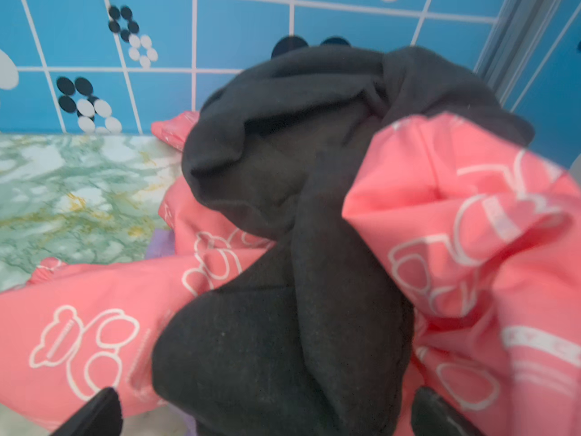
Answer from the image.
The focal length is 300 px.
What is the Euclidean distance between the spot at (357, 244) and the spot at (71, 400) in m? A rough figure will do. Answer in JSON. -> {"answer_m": 0.15}
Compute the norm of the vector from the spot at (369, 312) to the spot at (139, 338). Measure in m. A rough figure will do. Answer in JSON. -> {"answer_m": 0.11}
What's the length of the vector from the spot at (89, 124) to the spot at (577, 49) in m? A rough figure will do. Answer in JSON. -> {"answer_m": 0.62}
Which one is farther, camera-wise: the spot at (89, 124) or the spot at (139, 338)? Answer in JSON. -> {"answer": "spot at (89, 124)"}
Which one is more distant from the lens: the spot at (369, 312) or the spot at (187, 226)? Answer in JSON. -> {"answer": "spot at (187, 226)"}
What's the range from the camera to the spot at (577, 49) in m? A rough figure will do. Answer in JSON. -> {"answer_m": 0.35}
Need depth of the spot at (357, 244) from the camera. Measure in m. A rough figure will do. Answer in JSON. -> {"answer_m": 0.15}
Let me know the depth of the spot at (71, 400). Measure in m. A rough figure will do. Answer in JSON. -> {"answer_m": 0.13}
